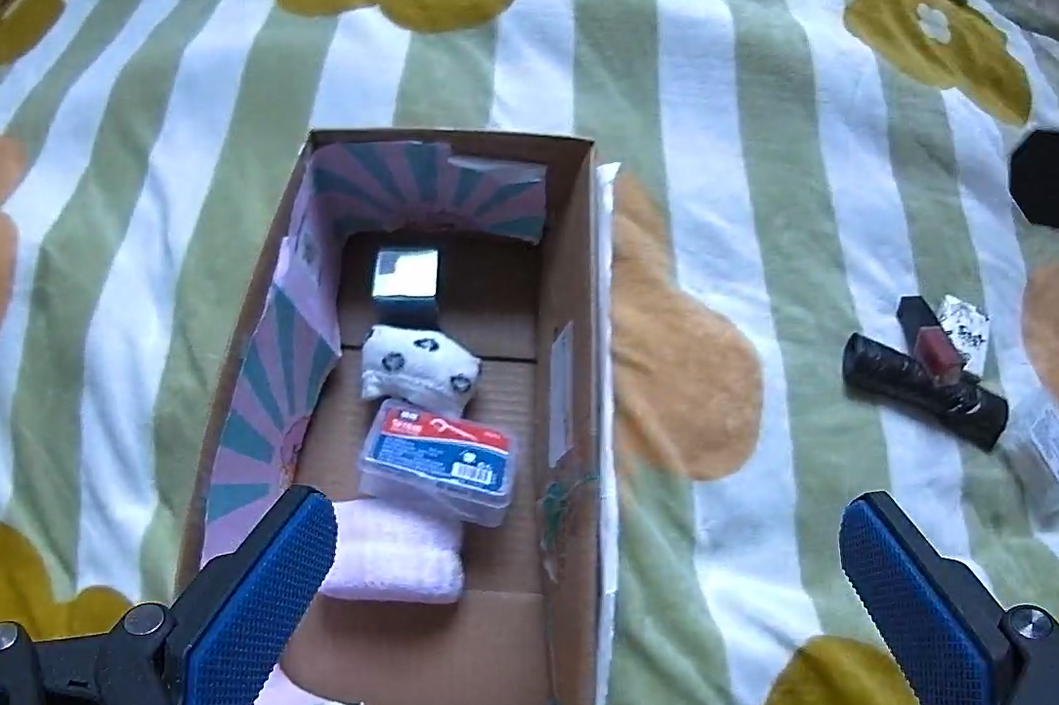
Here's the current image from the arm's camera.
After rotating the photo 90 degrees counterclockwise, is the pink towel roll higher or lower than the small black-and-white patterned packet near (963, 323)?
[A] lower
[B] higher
[A] lower
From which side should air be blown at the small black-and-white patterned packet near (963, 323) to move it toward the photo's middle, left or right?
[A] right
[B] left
[A] right
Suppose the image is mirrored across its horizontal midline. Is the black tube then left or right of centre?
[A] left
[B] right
[B] right
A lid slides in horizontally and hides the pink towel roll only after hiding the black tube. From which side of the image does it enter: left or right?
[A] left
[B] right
[B] right
